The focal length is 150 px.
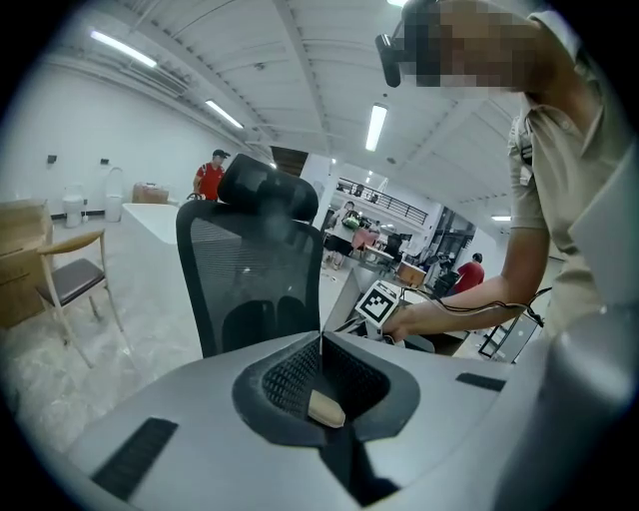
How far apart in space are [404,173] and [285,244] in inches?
160.79

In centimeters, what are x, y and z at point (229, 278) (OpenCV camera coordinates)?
(-24.8, 6.4, 37.4)

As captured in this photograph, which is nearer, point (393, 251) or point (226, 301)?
point (226, 301)

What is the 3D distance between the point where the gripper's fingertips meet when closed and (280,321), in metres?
0.435

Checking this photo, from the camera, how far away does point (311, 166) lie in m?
4.110

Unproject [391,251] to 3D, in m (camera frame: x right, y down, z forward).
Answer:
(2.286, -0.148, 4.495)

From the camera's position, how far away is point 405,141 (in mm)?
2151

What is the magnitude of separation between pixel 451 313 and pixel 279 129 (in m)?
4.898

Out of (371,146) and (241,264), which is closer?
(241,264)

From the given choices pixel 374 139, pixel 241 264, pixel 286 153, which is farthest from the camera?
pixel 286 153

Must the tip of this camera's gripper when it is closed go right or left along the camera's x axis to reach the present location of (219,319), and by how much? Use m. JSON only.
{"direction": "left", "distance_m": 0.270}

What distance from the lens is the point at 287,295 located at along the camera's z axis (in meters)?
0.517

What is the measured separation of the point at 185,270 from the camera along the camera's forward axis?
0.288 metres

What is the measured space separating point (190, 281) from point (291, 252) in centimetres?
33.7

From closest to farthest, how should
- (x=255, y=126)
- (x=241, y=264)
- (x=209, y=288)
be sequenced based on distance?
(x=209, y=288)
(x=241, y=264)
(x=255, y=126)

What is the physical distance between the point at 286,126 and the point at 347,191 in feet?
11.044

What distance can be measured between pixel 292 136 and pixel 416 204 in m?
5.317

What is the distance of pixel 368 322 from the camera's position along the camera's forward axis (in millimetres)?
280

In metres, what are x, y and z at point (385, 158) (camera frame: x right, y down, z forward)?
(1.561, -2.307, 3.020)

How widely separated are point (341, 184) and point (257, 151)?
3.393m

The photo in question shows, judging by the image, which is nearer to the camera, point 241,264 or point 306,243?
point 241,264

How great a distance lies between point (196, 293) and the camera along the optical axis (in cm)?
30.1

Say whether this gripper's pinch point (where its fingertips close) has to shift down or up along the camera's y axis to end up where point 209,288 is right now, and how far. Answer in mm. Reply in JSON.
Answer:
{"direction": "down", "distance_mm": 32}

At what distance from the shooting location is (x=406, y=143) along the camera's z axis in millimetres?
2192

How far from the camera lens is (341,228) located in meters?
3.171

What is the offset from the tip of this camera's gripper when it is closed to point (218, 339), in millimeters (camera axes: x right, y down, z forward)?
(-272, 166, 207)

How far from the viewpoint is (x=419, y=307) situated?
0.286 meters
